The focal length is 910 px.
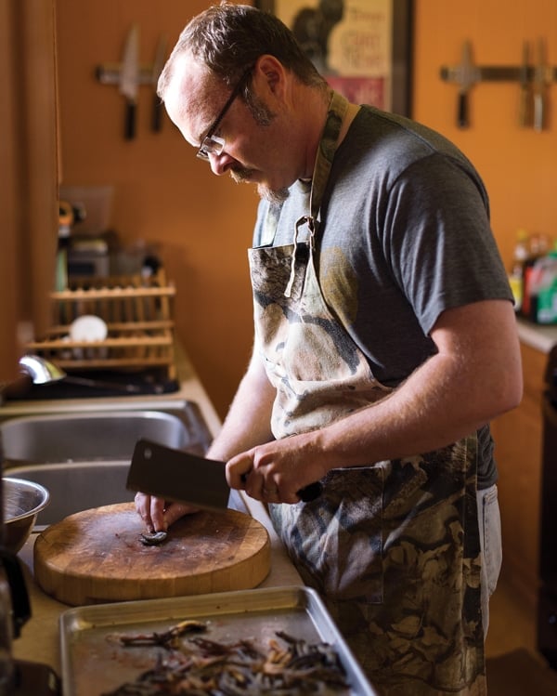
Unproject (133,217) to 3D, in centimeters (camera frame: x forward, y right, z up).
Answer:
(302, -48, 43)

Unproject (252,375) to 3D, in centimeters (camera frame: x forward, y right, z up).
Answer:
(159, -5, -5)

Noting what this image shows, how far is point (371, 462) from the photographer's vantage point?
1.19 meters

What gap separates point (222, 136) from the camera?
1325 mm

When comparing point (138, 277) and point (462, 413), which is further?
point (138, 277)

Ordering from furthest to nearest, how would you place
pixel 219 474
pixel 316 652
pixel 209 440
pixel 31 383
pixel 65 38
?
1. pixel 65 38
2. pixel 31 383
3. pixel 209 440
4. pixel 219 474
5. pixel 316 652

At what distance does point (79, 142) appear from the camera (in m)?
2.96

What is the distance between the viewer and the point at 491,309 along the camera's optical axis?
109 cm

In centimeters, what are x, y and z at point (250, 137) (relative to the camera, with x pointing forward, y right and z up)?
(132, -4, 30)

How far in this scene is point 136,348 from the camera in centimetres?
256

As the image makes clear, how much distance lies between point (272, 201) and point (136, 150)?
1.68 m

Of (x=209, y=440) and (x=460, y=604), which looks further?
(x=209, y=440)

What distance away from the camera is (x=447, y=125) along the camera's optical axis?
3156mm

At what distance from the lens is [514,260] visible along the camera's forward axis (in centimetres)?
330

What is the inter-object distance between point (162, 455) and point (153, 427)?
1.03 meters

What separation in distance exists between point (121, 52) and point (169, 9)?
0.67 feet

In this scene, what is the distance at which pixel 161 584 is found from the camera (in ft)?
3.62

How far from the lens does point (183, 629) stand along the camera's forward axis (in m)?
1.01

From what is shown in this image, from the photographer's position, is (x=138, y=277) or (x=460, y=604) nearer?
(x=460, y=604)

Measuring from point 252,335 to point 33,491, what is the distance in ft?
6.09

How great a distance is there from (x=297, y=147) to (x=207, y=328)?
185cm

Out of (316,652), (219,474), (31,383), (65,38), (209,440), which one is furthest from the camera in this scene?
(65,38)

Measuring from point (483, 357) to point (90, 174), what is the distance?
84.7 inches
